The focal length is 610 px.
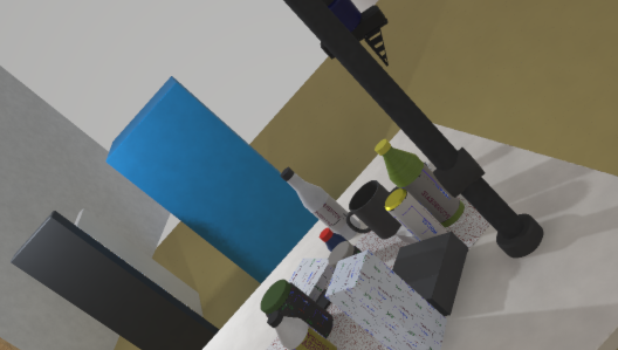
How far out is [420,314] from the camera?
3.184ft

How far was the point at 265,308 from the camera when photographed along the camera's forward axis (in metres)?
1.219

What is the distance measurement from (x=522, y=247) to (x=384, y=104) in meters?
0.320

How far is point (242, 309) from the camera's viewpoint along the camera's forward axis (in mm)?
1668

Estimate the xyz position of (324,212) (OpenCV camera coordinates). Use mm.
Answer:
(38, 89, 1438)

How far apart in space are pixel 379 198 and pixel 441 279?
1.028 ft

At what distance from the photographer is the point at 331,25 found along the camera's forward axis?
35.28 inches

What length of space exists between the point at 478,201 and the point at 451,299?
188 millimetres

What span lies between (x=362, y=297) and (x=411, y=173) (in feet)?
1.030

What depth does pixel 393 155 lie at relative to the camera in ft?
3.752

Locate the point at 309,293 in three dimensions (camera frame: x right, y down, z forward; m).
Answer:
(0.002, 0.271, 1.383)

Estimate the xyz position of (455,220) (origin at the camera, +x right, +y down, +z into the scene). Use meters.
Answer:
(0.289, 0.090, 1.185)

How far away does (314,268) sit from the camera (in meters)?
1.450

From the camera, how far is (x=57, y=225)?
2.250 m

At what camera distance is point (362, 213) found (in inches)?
51.49

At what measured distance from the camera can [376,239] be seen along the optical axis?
1.375 m
